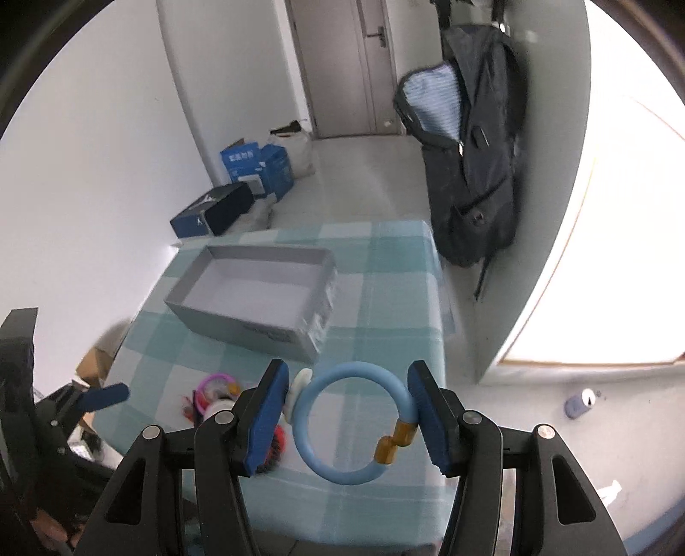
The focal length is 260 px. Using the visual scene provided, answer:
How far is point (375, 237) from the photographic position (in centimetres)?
35.4

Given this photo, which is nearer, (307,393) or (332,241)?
(307,393)

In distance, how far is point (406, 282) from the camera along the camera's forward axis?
29.3cm

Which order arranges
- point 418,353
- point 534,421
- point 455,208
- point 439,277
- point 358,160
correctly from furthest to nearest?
point 358,160
point 534,421
point 455,208
point 439,277
point 418,353

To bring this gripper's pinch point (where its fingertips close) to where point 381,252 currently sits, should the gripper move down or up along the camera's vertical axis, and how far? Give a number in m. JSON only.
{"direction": "up", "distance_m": 0.093}

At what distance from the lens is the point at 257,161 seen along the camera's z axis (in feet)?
3.948

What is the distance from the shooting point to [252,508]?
15.7 centimetres

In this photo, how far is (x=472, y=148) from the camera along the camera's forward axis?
1.091ft

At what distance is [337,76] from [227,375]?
8.247 ft

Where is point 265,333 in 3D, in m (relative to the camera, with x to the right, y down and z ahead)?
(-0.073, 0.032, 0.220)

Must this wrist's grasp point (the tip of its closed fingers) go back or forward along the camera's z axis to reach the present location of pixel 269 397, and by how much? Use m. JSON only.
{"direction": "back", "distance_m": 0.044}

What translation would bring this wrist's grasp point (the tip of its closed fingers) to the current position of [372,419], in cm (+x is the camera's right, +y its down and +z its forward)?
(1.8, 6.5, 7.3)

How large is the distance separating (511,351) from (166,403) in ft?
1.933

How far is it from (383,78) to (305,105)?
29.70 inches

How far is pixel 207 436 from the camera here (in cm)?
6.1

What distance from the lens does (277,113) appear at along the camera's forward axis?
1662 millimetres

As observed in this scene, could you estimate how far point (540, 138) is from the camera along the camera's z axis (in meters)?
0.255

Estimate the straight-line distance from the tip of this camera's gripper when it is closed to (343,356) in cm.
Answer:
11.8

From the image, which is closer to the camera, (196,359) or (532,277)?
(196,359)

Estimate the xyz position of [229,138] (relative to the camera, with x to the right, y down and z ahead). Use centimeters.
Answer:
(-71.8, -95.2, 125.7)

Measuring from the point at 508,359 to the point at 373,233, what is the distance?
402 millimetres

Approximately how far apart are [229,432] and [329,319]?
0.683ft

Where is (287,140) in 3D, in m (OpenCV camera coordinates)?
(-0.364, -0.918, 1.328)

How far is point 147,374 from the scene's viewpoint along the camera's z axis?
0.843 ft

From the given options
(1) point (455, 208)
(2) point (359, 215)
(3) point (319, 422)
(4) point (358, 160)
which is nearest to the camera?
(3) point (319, 422)

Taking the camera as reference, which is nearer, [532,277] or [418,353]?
[418,353]

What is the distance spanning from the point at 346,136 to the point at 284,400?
8.484 ft
